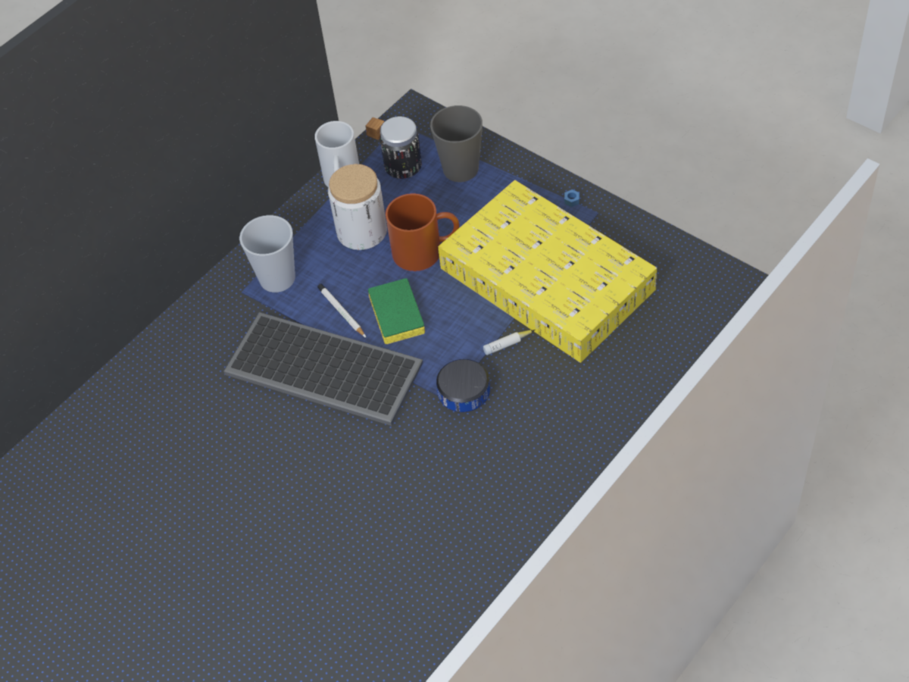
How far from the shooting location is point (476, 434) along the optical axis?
228.9cm

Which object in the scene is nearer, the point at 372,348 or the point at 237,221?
the point at 372,348

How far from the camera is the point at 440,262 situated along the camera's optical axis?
248.0 centimetres

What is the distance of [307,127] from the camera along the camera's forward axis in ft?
9.77

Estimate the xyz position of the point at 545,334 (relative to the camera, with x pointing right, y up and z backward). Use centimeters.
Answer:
(15.0, 1.1, -237.7)

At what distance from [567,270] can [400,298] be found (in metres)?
0.28

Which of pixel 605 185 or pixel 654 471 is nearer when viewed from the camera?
pixel 654 471

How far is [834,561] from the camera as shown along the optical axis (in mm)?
2891

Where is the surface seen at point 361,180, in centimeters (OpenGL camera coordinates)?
(-15.7, 27.1, -245.0)

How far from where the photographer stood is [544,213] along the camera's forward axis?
2474mm

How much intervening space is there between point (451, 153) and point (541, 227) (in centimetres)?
22.3

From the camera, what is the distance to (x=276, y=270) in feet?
7.99

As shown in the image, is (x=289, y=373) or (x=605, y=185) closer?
(x=289, y=373)

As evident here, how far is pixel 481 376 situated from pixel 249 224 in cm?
47.8

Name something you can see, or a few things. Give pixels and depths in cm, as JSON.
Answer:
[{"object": "cup", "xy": [457, 141], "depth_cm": 262.1}, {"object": "mug", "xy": [425, 233], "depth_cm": 242.8}]

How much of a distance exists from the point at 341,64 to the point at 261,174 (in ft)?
3.34

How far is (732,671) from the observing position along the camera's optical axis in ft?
9.08

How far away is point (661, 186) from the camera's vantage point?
3.52 meters
